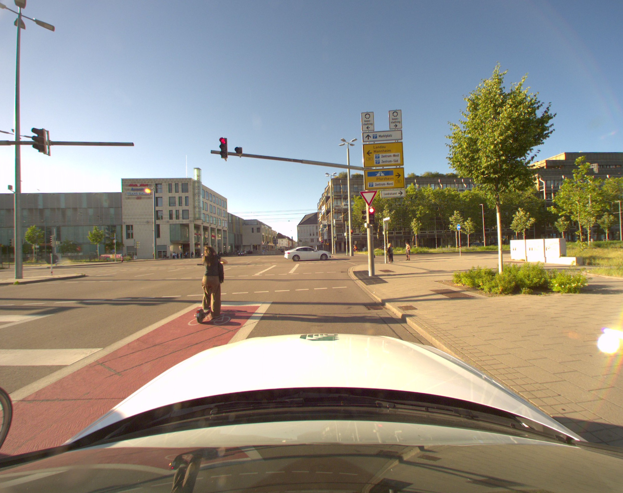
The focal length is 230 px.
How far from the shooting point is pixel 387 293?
23.5 feet

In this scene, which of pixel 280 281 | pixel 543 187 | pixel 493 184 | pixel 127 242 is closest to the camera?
pixel 493 184

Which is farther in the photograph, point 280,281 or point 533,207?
point 533,207

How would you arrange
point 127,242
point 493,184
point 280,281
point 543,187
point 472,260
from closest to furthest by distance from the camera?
point 493,184, point 280,281, point 472,260, point 127,242, point 543,187

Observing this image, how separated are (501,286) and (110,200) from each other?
80.4 metres

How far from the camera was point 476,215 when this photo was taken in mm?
57643

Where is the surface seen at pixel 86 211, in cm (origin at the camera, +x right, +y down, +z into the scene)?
(-5880, -857, 5975)

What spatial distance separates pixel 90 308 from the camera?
602 cm

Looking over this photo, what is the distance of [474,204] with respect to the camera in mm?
61957

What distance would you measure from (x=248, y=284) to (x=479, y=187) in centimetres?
889

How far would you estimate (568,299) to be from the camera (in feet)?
17.3

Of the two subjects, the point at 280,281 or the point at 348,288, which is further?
the point at 280,281

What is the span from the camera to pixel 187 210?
203 feet

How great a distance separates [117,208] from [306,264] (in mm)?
65814

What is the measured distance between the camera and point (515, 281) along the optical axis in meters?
6.65

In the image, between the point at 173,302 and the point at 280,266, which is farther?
the point at 280,266

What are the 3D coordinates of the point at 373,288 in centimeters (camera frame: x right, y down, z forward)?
(201, 149, 816)

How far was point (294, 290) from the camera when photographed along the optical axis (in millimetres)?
8018

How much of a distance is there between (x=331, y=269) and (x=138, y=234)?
6582cm

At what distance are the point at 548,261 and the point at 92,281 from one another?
24.9 m

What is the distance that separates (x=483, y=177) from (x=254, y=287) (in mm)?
8635

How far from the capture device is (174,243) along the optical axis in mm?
63672

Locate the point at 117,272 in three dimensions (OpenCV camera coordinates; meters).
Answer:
(-13.97, 1.91, 16.45)
